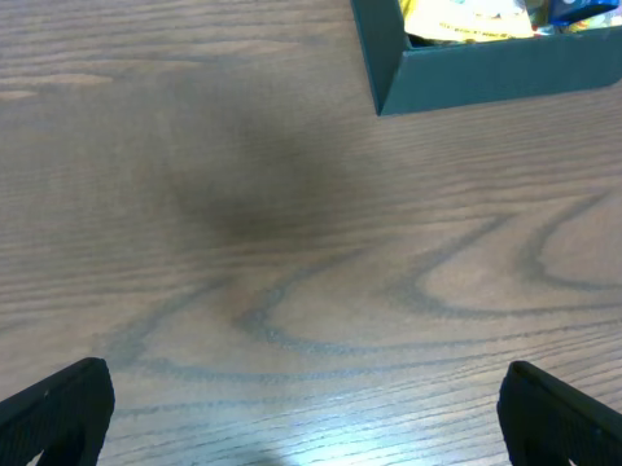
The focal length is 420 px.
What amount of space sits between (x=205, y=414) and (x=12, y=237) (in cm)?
19.1

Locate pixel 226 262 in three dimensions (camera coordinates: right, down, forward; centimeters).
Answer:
(-6.2, 2.1, 30.4)

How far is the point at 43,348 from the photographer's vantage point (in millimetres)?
283

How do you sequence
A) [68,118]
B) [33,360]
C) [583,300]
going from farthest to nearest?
[68,118]
[583,300]
[33,360]

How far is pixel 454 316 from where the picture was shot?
0.301 meters

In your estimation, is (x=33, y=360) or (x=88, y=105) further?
(x=88, y=105)

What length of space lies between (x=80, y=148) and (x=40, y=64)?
8.7 cm

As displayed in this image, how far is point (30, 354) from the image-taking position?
0.282 meters

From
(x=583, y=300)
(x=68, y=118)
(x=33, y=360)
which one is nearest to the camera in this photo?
(x=33, y=360)

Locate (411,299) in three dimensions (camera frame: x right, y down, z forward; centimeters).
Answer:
(7.2, 4.8, 30.3)

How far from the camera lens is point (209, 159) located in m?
0.324

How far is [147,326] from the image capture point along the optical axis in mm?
290

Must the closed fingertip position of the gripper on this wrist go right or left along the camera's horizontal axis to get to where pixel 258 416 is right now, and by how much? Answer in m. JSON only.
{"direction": "left", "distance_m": 0.032}

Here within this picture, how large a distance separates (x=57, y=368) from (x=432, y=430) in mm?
256

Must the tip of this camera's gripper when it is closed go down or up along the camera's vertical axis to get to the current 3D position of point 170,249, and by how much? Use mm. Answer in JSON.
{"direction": "up", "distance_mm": 22}

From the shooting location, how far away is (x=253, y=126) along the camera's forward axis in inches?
13.09

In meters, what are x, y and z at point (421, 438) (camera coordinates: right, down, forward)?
(0.074, 0.137, 0.279)

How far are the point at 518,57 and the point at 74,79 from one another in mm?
338

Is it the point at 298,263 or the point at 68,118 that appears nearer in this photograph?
the point at 298,263

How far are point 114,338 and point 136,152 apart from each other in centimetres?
14.0

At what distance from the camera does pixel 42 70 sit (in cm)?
33.8

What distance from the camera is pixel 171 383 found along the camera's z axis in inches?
11.07

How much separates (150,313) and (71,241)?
8.1 cm

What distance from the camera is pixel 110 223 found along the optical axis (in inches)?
12.11

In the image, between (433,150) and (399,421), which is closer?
(399,421)

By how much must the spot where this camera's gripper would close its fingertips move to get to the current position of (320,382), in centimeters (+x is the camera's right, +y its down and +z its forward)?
(0.9, 6.8, 19.0)

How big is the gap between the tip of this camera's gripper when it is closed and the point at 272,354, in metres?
0.201
